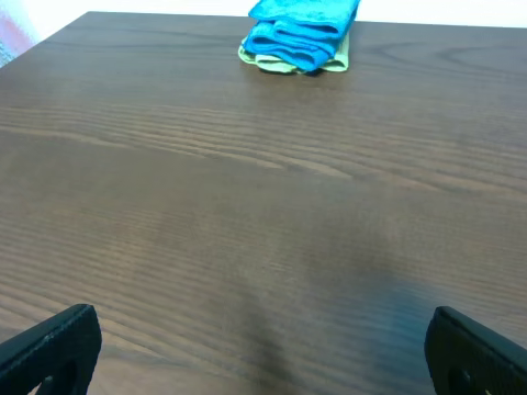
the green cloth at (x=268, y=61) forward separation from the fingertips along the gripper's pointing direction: 39.5 centimetres
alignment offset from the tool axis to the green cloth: right: 1.0 centimetres / up: 3.0 centimetres
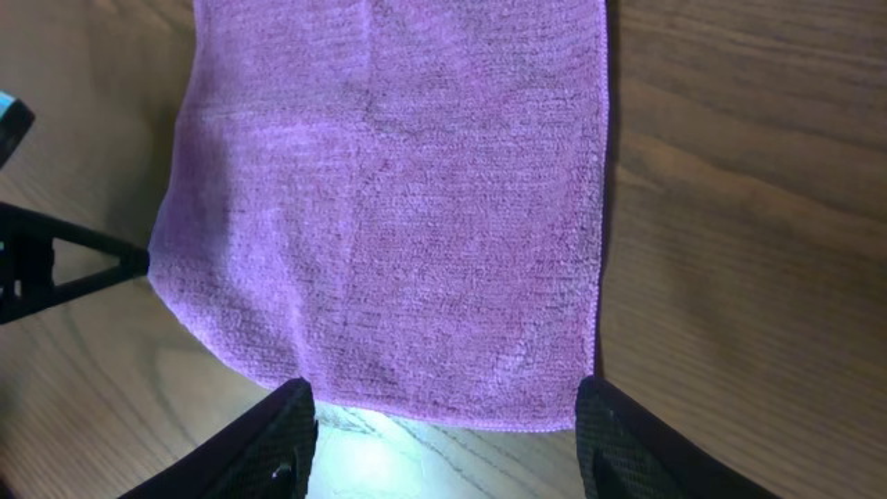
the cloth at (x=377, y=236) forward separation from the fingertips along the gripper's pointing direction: 17.4 centimetres
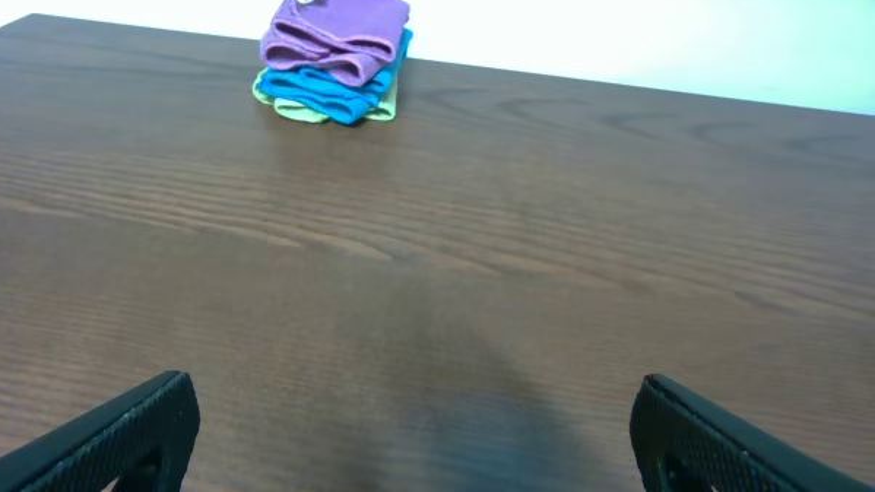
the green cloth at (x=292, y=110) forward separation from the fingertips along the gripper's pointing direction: 38.1 centimetres
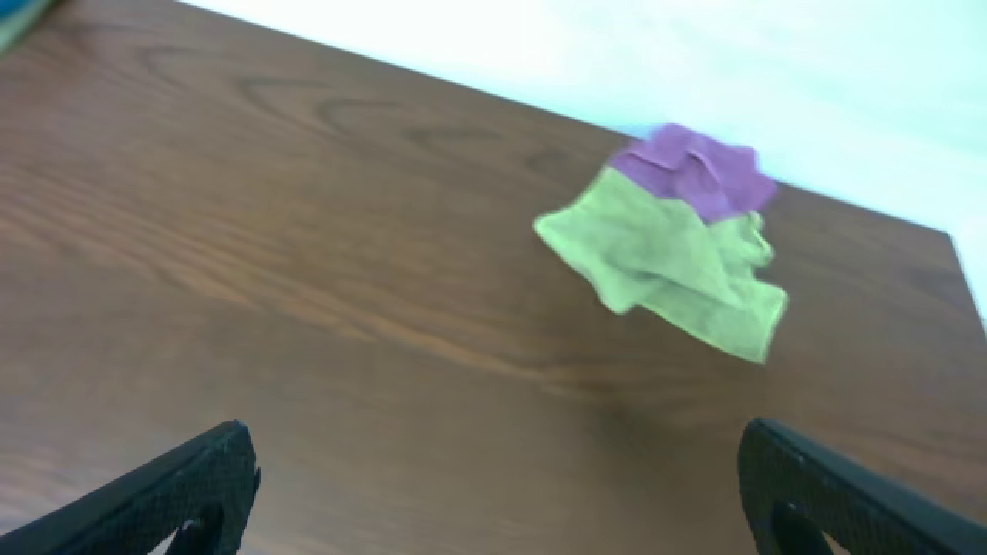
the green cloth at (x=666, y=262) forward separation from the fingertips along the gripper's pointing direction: 37.3 centimetres
